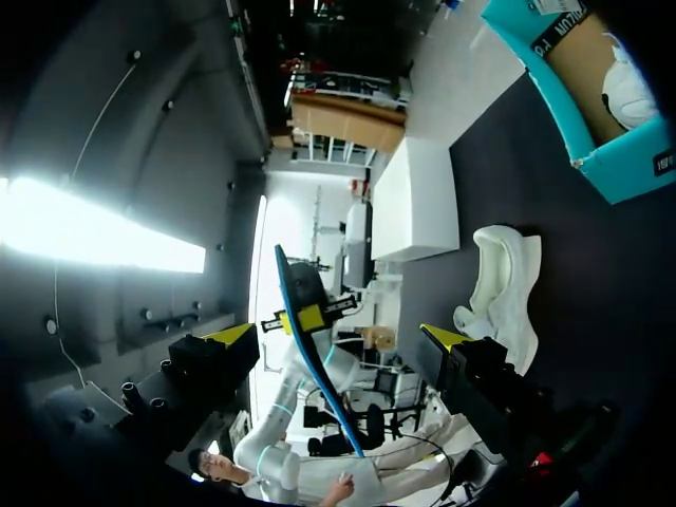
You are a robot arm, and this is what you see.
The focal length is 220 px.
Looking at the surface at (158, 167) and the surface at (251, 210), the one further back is the surface at (251, 210).
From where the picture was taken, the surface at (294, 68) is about 2.5 metres away.
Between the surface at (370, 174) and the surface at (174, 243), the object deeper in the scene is the surface at (370, 174).
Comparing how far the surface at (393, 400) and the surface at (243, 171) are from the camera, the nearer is the surface at (393, 400).
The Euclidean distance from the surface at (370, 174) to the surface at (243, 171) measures 3.1 metres.
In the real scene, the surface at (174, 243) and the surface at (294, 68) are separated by 2.9 metres, point to point.
